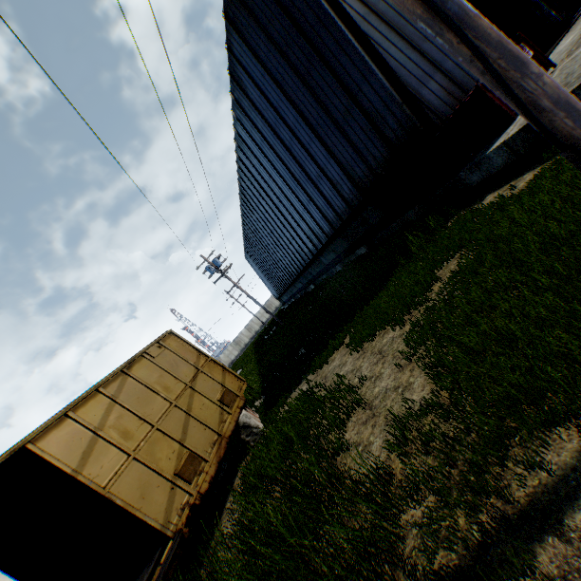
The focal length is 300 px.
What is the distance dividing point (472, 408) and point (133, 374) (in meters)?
7.72

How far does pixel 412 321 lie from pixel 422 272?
150cm

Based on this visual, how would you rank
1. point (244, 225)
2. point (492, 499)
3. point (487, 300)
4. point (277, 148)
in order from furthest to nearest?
point (244, 225) → point (277, 148) → point (487, 300) → point (492, 499)

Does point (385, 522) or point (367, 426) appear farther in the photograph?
point (367, 426)

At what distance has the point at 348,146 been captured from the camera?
11214 mm

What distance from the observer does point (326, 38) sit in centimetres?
895

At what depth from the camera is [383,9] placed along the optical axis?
886cm

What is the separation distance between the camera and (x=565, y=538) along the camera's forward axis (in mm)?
1819

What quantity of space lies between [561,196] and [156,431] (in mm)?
8721

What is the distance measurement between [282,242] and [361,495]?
25424mm

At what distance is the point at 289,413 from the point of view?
7.26 metres

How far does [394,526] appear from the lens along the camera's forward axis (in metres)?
2.83

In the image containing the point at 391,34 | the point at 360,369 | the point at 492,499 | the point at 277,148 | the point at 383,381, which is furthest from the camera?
the point at 277,148

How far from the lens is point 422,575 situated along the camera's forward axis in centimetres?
237

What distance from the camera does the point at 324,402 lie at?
6.35 metres

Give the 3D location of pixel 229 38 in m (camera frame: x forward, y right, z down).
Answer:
(13.46, -2.72, -11.24)

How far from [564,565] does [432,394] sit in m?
1.88

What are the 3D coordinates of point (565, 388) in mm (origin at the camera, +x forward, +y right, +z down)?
(2242, 2051, 733)

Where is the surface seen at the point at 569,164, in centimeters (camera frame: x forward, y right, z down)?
(446, 418, -188)

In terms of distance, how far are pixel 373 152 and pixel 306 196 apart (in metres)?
7.12

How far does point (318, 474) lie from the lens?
402 cm

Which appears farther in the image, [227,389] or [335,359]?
[227,389]

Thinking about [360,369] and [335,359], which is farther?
[335,359]
